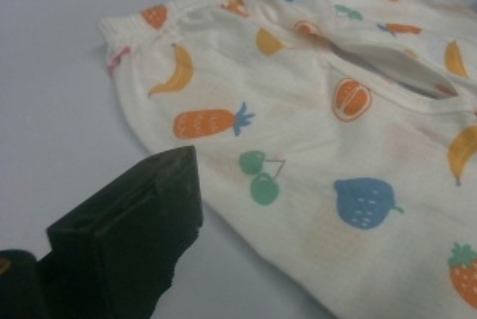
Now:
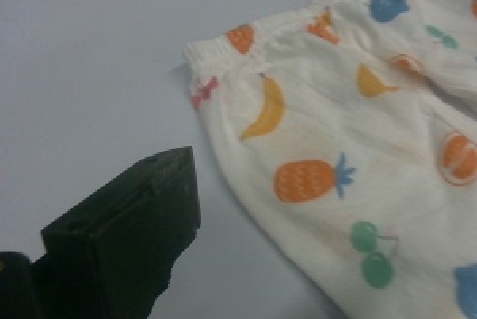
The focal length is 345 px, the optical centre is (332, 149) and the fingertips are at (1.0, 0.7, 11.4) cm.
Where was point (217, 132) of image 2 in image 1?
[126, 90]
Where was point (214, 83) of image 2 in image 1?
[126, 51]
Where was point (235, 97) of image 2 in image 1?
[147, 63]
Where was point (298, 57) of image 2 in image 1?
[208, 29]
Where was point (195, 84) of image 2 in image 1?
[110, 55]
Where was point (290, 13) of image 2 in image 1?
out of view
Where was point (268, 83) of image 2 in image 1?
[179, 51]
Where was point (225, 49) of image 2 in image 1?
[140, 26]
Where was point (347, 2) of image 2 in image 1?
out of view
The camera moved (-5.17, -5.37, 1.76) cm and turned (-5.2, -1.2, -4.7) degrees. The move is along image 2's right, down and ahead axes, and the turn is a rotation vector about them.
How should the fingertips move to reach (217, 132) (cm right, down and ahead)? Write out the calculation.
Same point in image 1: (126, 90)
Lens distortion: small
With the camera's turn undone = (126, 90) rotated by (5.2, 1.2, 4.7) degrees = (138, 41)
Disparity in y = 41 - 132 = -91 px
Pixels from centre = 41 - 149 = -108 px
Depth = (focal length * move down - pixels from centre * move ahead) / disparity = (345 * (-5.37) - (-108) * 1.76) / (-91) = (-1852.65 - (-190.08)) / (-91) = -1662.57 / (-91) = 18.3 cm
Right of the camera = (x - centre x) * depth / focal length = (217 - 332) * 18.3 / 345 = -6.1 cm
Down from the camera = (y - centre y) * depth / focal length = (132 - 149) * 18.3 / 345 = -0.9 cm
From the fingertips = (right, down, depth) - fingertips = (-6.1, -0.9, 18.3) - (1.0, 0.7, 11.4) = (-7.1, -1.6, 6.9) cm
Between the fingers? no
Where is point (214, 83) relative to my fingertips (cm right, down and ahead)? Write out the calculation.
Same point in image 1: (126, 51)
Lens distortion: small
With the camera's turn undone = (126, 51) rotated by (5.2, 1.2, 4.7) degrees = (139, 1)
Disparity in y = 1 - 83 = -82 px
Pixels from centre = 1 - 149 = -148 px
Depth = (focal length * move down - pixels from centre * move ahead) / disparity = (345 * (-5.37) - (-148) * 1.76) / (-82) = (-1852.65 - (-260.48)) / (-82) = -1592.17 / (-82) = 19.4 cm
Right of the camera = (x - centre x) * depth / focal length = (214 - 332) * 19.4 / 345 = -6.6 cm
Down from the camera = (y - centre y) * depth / focal length = (83 - 149) * 19.4 / 345 = -3.7 cm
From the fingertips = (right, down, depth) - fingertips = (-6.6, -3.7, 19.4) - (1.0, 0.7, 11.4) = (-7.6, -4.4, 8.0) cm
Between the fingers? no
